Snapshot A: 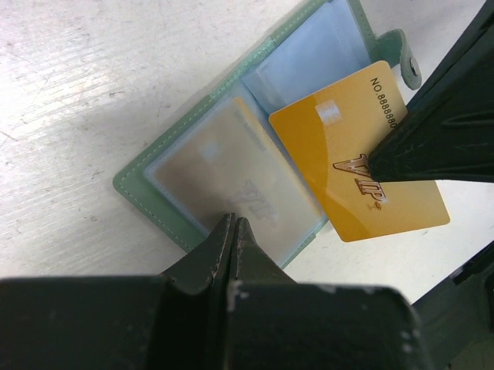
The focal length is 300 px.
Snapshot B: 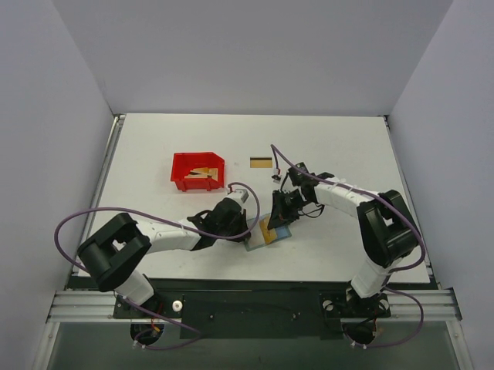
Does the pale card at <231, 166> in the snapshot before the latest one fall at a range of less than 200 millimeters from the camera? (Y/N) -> Y
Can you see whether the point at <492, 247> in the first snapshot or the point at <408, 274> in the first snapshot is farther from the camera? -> point at <492, 247> in the first snapshot
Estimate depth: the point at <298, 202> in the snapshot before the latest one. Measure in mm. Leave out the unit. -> 170
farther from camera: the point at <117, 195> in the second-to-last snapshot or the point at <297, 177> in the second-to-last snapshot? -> point at <297, 177> in the second-to-last snapshot
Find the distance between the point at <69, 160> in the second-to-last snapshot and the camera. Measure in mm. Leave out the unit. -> 125
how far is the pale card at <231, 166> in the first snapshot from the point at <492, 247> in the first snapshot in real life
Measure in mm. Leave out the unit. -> 285
